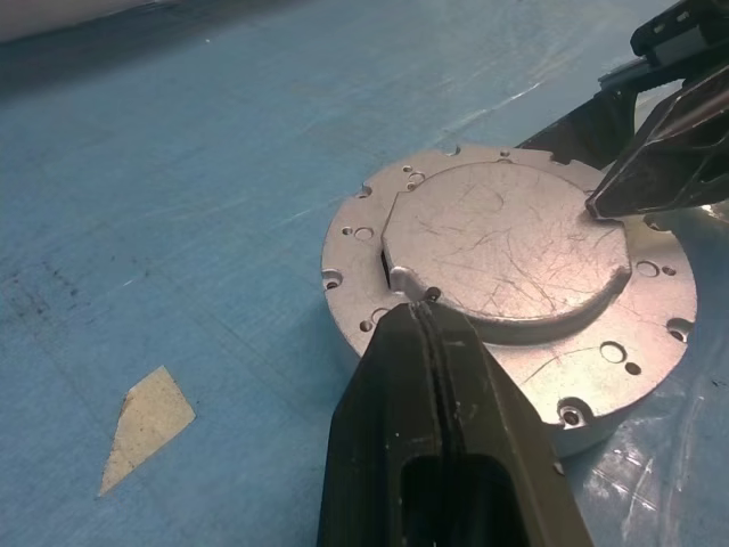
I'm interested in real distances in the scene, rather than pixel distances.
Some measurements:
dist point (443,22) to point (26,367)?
36 centimeters
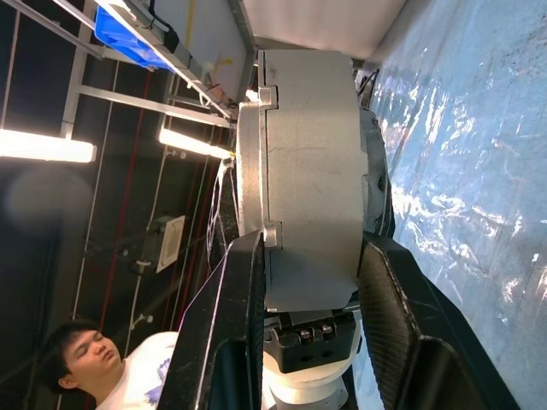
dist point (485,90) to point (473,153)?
6 centimeters
